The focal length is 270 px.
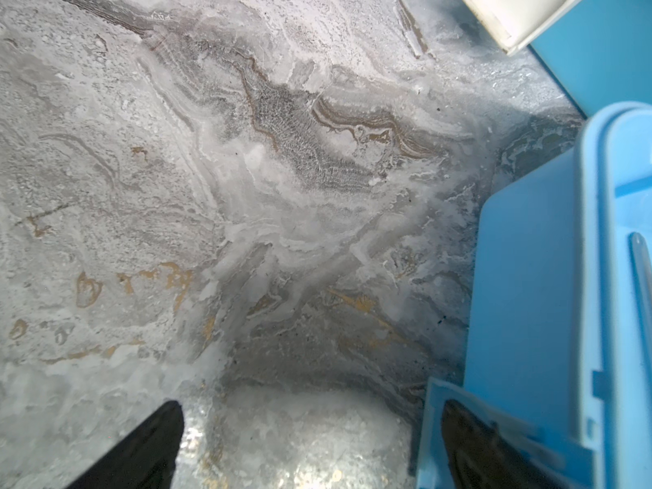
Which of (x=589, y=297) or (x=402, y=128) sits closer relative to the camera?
(x=589, y=297)

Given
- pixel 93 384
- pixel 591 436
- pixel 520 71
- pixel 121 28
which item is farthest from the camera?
pixel 520 71

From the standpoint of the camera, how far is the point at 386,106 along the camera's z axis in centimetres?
16.7

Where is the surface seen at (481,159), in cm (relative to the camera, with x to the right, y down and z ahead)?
(9.5, -4.9, 17.0)

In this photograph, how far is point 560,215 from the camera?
107mm

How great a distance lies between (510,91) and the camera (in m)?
0.18

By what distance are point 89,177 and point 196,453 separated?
0.14 m

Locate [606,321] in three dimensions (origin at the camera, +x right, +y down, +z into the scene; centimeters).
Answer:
(8.4, 2.1, 8.7)

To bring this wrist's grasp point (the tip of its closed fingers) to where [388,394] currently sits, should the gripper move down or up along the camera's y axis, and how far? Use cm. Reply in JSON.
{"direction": "down", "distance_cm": 2.4}

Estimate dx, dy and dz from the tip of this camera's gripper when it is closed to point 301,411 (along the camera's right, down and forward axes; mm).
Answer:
(-8, 30, 39)

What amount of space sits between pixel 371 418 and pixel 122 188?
0.17 m

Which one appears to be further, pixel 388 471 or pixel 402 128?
pixel 402 128

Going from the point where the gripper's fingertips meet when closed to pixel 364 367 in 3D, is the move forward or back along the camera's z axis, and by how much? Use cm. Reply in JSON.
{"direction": "forward", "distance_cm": 4.7}

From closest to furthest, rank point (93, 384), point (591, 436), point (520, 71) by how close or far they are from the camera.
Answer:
1. point (591, 436)
2. point (93, 384)
3. point (520, 71)

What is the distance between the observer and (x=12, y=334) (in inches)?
4.90

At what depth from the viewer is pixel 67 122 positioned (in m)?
0.14

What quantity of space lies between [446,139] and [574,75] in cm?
8.5

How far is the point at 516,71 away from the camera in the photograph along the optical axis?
0.593ft

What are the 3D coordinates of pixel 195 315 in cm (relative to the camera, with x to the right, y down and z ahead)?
(-6.6, 3.3, 13.7)

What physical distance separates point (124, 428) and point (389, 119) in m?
0.20

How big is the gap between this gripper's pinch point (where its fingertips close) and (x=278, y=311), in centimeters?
5.2

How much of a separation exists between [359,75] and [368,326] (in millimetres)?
140

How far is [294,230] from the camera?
0.15 metres

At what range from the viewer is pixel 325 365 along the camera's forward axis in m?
0.14

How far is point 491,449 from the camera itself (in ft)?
0.24

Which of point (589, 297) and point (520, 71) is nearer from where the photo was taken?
point (589, 297)

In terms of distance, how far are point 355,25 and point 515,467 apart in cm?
21.1
